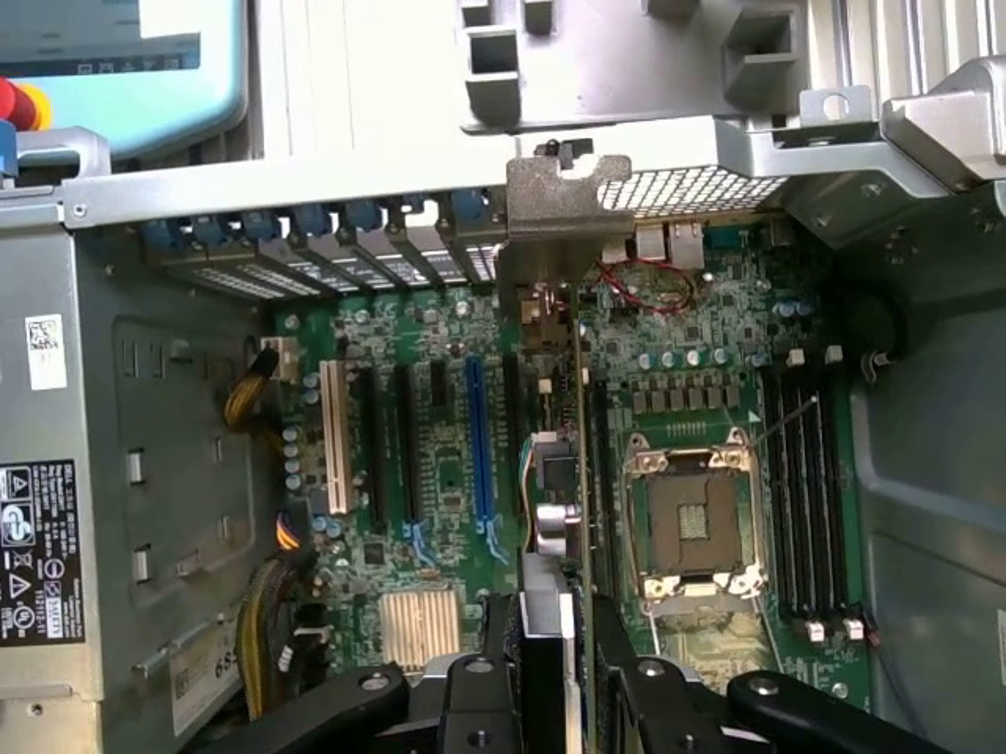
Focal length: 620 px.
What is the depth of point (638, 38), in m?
0.367
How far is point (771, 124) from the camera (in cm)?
36.6
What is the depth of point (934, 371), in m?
0.269
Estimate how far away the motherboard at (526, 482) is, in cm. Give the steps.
Real size ≈ 32.0 cm
Edges: (287, 498), (851, 462)
Size in the image = sqrt((851 - 287)^2 + (498 - 462)^2) = 565 px
Depth = focal length * real size / size in the image = 620 * 32.0 / 565 = 35.1 cm
